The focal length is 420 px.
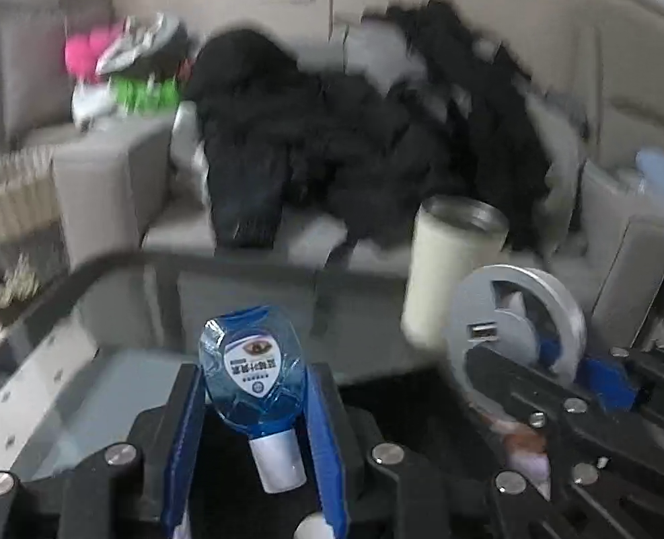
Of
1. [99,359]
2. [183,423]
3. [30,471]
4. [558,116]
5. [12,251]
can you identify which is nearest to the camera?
[183,423]

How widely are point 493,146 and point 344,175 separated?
12.63 inches

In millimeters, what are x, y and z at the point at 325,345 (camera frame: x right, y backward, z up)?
(-5, -410, -76)

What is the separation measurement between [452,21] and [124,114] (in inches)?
36.20

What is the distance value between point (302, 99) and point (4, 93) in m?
0.94

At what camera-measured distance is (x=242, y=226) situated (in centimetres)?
71.9

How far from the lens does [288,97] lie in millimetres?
954

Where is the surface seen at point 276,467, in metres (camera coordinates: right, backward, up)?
(-0.014, -0.107, -0.056)

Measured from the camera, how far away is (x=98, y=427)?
0.27m

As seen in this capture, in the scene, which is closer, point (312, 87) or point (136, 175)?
point (136, 175)

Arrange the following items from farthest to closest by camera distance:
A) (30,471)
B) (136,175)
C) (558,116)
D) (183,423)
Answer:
(558,116) → (136,175) → (30,471) → (183,423)

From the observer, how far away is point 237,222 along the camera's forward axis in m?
0.72

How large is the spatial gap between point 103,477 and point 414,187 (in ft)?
2.60

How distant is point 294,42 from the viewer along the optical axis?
1181mm

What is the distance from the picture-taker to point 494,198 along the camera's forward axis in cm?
78.2

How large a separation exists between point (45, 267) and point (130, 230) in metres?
0.40

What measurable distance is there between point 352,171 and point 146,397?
2.157 ft

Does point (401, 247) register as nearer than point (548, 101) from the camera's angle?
Yes

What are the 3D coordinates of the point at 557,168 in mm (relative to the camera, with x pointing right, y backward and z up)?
(532, -837, 227)

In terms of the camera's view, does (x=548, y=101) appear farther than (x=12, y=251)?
Yes

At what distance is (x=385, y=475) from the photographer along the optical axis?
7.2 cm

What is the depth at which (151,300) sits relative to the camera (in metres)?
0.45

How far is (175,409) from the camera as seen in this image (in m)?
0.09
